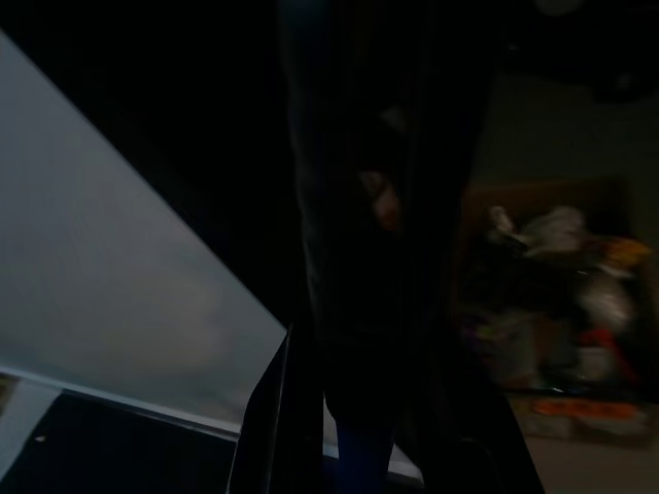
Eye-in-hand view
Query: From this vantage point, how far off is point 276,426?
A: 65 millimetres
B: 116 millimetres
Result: A
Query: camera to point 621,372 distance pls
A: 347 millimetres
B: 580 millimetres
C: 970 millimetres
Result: B
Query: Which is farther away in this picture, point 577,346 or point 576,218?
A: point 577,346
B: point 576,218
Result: B
